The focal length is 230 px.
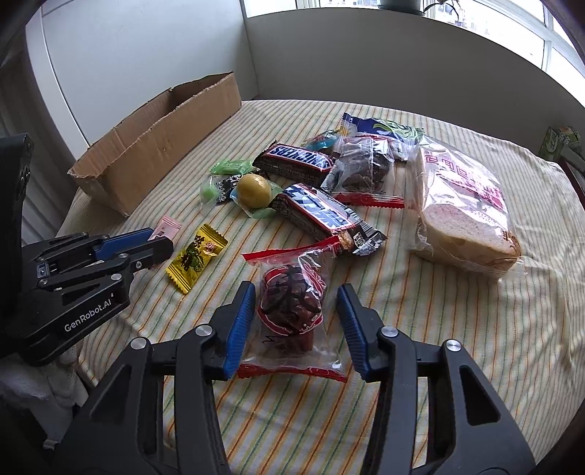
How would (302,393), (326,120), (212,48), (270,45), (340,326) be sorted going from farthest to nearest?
(270,45) → (212,48) → (326,120) → (340,326) → (302,393)

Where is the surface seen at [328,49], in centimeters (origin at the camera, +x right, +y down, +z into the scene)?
(10.7, -55.5, 52.1)

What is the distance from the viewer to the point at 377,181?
6.50 inches

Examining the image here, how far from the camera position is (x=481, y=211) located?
10.2cm

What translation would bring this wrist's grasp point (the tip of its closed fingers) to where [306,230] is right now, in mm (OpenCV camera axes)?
(8, -36, 20)

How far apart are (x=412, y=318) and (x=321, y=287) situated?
0.059 meters

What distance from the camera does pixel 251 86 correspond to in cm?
66.8

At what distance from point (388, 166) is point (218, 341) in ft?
0.531

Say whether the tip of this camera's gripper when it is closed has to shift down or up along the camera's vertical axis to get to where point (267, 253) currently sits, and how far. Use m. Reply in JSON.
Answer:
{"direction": "up", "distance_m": 0.024}

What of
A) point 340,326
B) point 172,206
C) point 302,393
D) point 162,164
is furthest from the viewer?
point 162,164

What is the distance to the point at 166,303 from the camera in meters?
0.130

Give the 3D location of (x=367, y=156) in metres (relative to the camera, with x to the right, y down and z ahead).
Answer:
(0.056, -0.057, 0.160)

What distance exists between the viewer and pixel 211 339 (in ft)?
0.228

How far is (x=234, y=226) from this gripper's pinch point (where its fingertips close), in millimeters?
70

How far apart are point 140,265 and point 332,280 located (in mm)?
127

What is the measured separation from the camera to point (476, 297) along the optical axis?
0.105 metres

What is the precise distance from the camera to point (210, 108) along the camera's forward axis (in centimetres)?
25.0

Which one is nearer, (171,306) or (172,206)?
(171,306)

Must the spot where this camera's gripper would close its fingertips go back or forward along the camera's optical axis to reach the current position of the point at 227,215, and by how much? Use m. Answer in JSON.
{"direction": "forward", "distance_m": 0.044}

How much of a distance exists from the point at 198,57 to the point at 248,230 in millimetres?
563

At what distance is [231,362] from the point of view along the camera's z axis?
0.067 meters

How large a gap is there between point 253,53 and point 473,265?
842mm

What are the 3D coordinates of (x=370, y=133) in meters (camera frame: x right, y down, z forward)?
(0.075, -0.095, 0.199)

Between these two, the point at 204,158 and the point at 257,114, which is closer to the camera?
the point at 204,158

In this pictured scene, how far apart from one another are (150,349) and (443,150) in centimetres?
21.6

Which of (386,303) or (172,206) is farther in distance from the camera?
(172,206)

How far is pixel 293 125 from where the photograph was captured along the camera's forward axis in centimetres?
25.5
